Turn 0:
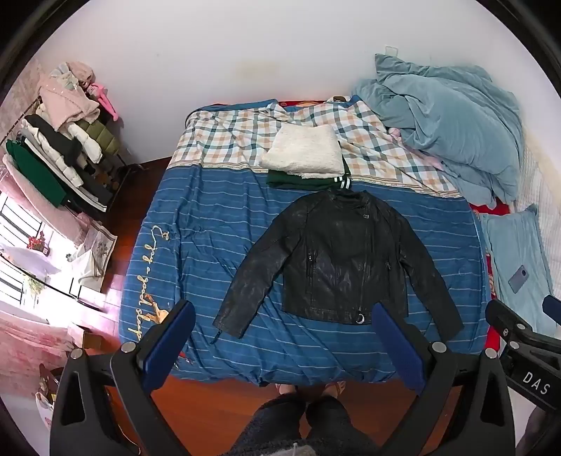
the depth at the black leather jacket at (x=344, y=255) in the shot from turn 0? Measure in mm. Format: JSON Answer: {"value_mm": 676}
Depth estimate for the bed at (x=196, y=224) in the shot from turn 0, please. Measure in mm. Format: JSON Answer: {"value_mm": 786}
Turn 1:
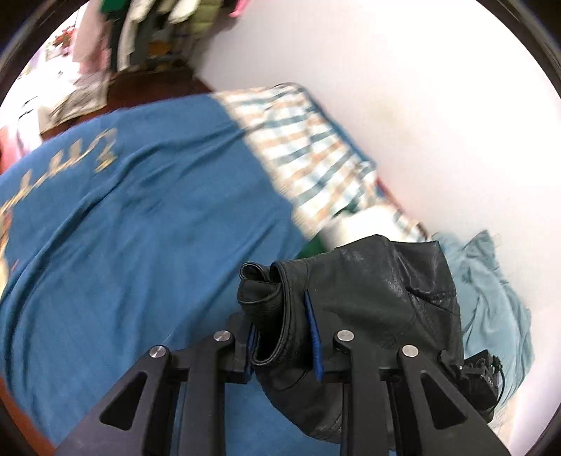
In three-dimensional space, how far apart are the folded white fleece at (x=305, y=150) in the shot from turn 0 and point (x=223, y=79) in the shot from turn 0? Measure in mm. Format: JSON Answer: {"value_mm": 833}
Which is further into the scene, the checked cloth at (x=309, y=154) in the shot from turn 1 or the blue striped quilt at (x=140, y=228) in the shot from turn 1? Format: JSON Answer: {"value": "checked cloth"}
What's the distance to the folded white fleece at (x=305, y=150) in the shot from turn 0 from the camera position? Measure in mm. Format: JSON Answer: {"value_mm": 758}
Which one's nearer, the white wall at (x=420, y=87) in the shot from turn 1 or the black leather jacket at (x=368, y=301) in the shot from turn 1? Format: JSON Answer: {"value": "black leather jacket"}
